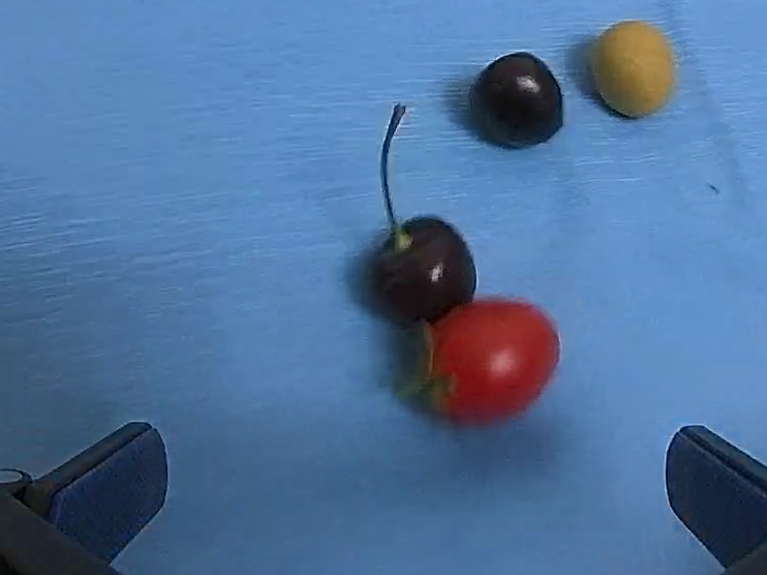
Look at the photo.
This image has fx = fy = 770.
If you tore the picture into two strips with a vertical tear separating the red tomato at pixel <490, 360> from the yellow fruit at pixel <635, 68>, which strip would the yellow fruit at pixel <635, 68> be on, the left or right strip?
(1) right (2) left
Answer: (1) right
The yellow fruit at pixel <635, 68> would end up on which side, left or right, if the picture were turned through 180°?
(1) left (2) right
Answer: (1) left
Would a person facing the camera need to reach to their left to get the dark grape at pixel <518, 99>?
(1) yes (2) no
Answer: (1) yes
